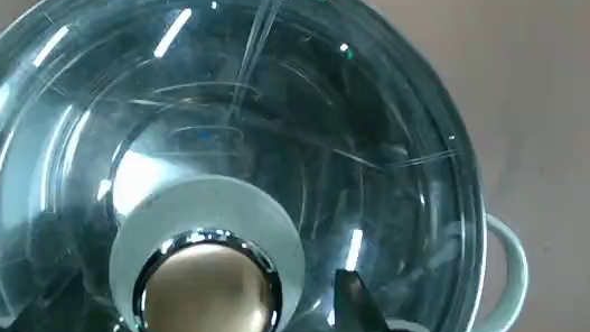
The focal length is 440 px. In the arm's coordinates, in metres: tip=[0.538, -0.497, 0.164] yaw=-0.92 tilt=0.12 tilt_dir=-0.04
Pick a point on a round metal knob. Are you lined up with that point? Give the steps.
Round metal knob: pixel (207, 300)
Going straight down, the gripper lands at: (211, 278)
Offset right in the image ≈ -0.001 m
Offset up in the image ≈ 0.004 m
Image right, in the arm's axes = (cos(yaw), sin(yaw)) = (cos(-0.92), sin(-0.92)) = (0.606, -0.796)
Image up, in the arm's axes = (-sin(yaw), cos(yaw)) = (0.796, 0.606)
Move = offset right × image right + offset up × image up = -0.001 × (0.606, -0.796) + 0.004 × (0.796, 0.606) = (0.003, 0.003) m
New position = tip + move = (0.538, -0.497) + (0.003, 0.003) = (0.541, -0.494) m
Distance to move = √(0.003² + 0.003²) = 0.004 m
Lined up (within 0.02 m)? 0.004 < 0.02, so yes
